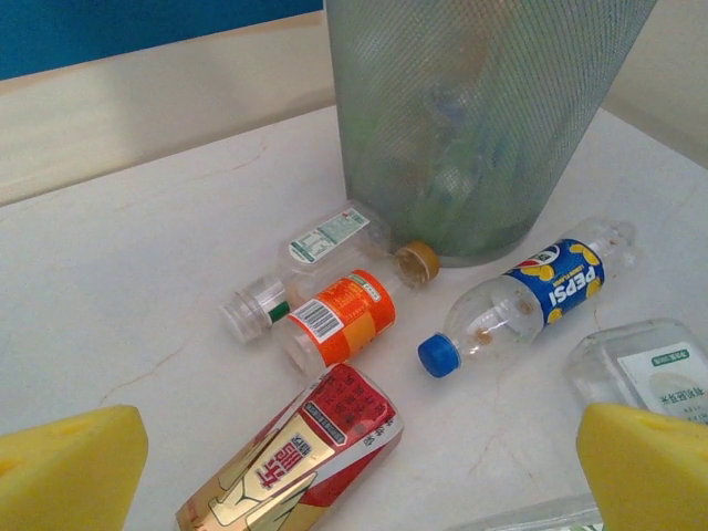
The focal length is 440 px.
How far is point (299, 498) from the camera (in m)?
0.247
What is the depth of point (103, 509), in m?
0.081
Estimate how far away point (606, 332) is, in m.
0.380
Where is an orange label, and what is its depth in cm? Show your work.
Position in the image: (355, 309)
Endpoints: (326, 290), (367, 342)
Apparent size = sqrt((367 - 326)^2 + (342 - 290)^2) = 66 px
Real size: about 5.2 cm
Depth = focal length * real size / apparent size = 440 * 5.2 / 66 = 34.7 cm
